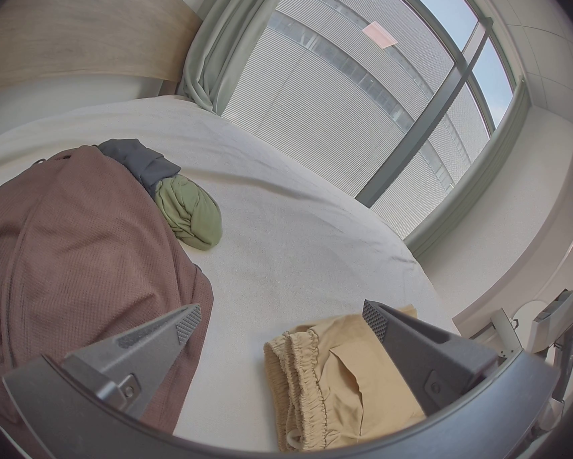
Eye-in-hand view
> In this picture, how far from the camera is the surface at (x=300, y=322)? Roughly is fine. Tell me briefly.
Close to 243 mm.
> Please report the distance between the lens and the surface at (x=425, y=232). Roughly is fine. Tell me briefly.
The depth is 1487 mm.
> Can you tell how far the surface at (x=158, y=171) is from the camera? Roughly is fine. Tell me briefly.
About 210 mm from the camera.
